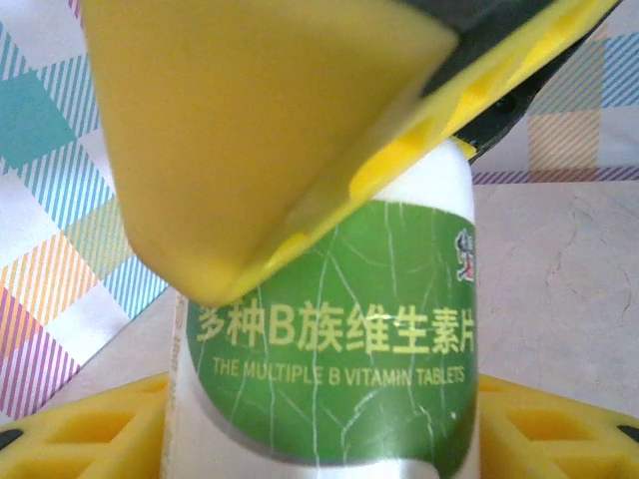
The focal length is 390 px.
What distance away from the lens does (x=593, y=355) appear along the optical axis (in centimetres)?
32.5

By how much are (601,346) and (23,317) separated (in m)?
0.615

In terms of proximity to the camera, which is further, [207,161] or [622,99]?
[622,99]

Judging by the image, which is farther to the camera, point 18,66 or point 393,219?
point 18,66

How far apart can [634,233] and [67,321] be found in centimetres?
69.1

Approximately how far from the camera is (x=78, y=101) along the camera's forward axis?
51.8cm

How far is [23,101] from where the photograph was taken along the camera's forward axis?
1.535 ft

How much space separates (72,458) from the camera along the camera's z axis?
0.054m

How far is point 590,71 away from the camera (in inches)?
19.75

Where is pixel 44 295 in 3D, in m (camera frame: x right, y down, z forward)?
(-0.340, 0.070, 0.490)

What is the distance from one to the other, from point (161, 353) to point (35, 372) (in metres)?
0.154

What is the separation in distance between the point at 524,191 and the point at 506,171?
93mm

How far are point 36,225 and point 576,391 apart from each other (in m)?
0.595

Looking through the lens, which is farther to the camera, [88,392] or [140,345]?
[140,345]

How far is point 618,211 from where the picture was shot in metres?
0.458

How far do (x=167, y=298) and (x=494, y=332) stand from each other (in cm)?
46.2

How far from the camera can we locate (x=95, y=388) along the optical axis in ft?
1.586

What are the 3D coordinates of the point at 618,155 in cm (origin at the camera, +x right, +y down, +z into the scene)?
(42.5, -12.0, 54.1)

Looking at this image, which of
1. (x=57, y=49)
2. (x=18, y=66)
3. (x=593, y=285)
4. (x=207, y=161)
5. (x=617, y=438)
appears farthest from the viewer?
(x=57, y=49)

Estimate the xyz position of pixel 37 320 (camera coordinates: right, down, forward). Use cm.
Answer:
(-34.5, 10.0, 48.5)

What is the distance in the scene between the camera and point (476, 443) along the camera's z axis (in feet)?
0.198

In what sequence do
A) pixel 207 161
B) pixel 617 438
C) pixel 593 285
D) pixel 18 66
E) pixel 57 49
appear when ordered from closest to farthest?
pixel 207 161
pixel 617 438
pixel 593 285
pixel 18 66
pixel 57 49

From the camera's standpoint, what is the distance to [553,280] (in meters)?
0.403
